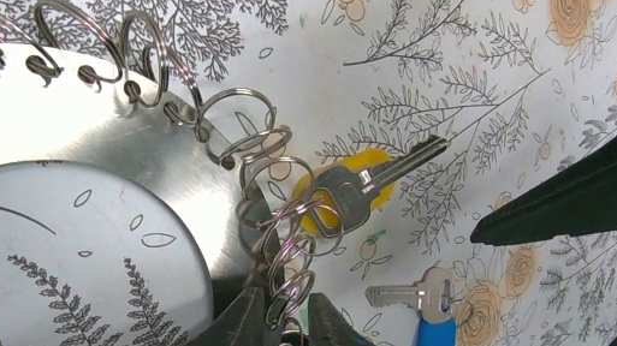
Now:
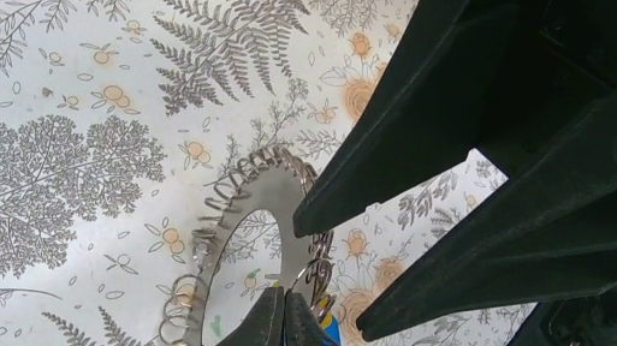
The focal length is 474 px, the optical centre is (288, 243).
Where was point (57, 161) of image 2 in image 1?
out of view
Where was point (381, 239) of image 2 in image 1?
hidden
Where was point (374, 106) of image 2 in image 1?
moved
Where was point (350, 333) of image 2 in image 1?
[460, 341]
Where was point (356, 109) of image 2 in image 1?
[560, 8]
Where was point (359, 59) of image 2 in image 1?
out of view
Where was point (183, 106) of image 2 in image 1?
out of view
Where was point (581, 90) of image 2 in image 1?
moved
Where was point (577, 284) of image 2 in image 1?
moved
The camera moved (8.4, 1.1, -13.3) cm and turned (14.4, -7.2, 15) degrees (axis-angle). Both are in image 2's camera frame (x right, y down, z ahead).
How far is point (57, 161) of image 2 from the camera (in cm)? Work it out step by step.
Same point in image 1: out of view, so can't triangulate
Depth by eye ≈ 26.8 cm
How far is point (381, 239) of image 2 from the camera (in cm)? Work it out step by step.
Same point in image 1: hidden, so can't triangulate
Depth by eye ≈ 36.2 cm
